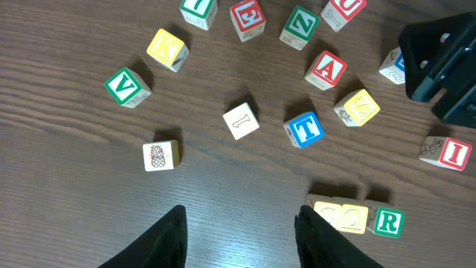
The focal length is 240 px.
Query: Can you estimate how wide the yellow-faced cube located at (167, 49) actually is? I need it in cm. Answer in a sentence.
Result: To grasp the yellow-faced cube located at (167, 49), the gripper must open about 3.7 centimeters.
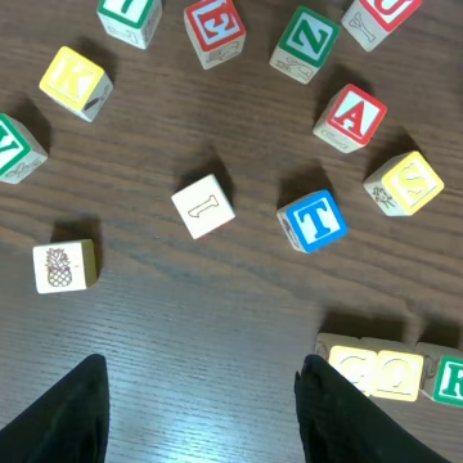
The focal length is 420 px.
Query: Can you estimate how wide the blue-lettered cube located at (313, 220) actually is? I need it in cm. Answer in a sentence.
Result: To grasp the blue-lettered cube located at (313, 220), the gripper must open about 3.4 centimeters.
